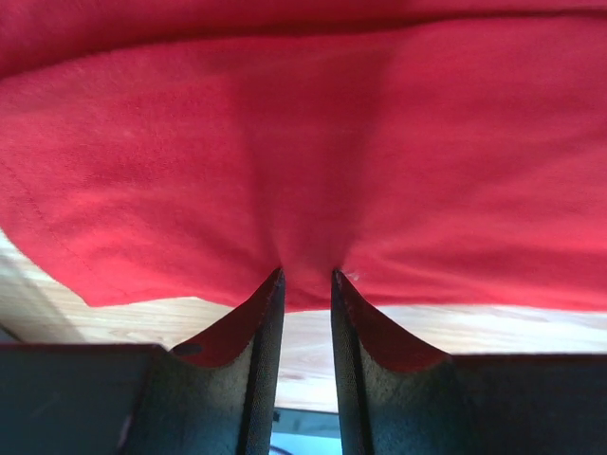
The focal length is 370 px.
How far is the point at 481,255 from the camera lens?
0.134 meters

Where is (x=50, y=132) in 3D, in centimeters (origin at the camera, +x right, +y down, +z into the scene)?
(-7.4, -2.8, 10.4)

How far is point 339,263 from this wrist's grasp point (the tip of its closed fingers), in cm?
1.5

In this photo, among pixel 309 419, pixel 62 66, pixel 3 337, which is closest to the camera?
pixel 62 66

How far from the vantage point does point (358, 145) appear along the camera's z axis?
10.5 centimetres

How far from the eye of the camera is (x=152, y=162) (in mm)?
112

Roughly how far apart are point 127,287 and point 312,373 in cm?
15.7

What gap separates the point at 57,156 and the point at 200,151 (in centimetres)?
4.4

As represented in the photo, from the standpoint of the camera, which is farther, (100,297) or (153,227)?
(100,297)

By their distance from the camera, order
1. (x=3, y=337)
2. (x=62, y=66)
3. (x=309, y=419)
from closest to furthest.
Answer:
(x=62, y=66), (x=3, y=337), (x=309, y=419)

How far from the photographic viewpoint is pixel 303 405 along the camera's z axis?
0.363m

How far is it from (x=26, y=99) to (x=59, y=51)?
0.019 meters

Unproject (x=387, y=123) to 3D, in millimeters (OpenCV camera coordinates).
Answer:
(21, -29, 99)

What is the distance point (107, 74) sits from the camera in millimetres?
90

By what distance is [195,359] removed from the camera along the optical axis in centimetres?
6.7

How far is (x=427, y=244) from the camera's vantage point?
0.130m

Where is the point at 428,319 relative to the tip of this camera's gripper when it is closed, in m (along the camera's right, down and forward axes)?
(0.061, 0.025, 0.037)

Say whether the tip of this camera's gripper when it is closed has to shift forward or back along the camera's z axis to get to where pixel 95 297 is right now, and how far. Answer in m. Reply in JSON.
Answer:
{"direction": "forward", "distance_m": 0.025}

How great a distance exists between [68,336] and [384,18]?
0.268 m

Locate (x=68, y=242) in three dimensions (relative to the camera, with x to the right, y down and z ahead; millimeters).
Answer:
(-91, 5, 139)

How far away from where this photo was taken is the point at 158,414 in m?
0.034

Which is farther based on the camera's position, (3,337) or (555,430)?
(3,337)

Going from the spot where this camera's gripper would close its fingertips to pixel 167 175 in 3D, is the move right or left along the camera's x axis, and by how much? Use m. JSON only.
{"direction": "left", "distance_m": 0.043}

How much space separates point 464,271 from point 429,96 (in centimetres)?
7.4

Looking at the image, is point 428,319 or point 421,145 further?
point 428,319

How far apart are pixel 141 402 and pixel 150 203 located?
0.104 m

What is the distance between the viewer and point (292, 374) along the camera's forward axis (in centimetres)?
28.0
